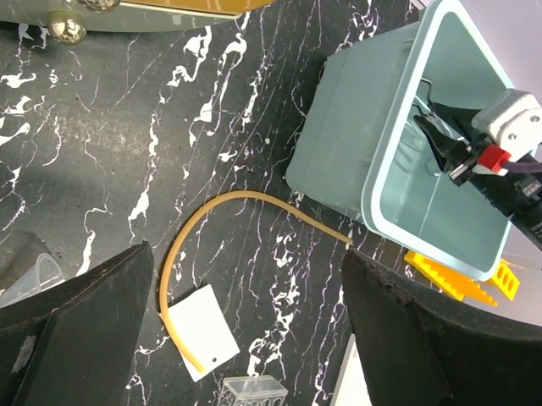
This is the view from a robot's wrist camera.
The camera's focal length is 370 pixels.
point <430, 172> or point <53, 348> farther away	Point <430, 172>
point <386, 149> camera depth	29.9 centimeters
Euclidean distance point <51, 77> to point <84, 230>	12.5 centimeters
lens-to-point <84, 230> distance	30.3 centimeters
